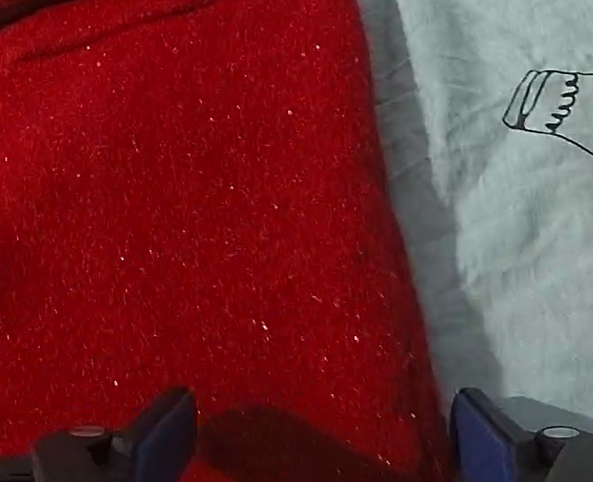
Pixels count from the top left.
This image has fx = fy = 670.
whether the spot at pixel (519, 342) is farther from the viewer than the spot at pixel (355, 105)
nope
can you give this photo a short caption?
A fuzzy red fabric item lies on a pale printed cloth in front of a gripper.
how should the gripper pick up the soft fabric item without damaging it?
pinch a fold near its edge gently and lift slowly so the fibres don't snag or stretch.
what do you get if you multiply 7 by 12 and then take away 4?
you get 80, since 7 times 12 is 84 and 84 minus 4 is 80.
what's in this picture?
a close view of a soft red, slightly sparkly piece of fabric lying on a pale cloth with a black line drawing on it, with two dark gripper fingers at the bottom edge.
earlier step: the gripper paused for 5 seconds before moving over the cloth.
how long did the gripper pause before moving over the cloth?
5 seconds
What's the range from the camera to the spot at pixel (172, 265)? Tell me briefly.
That's 0.198 m.
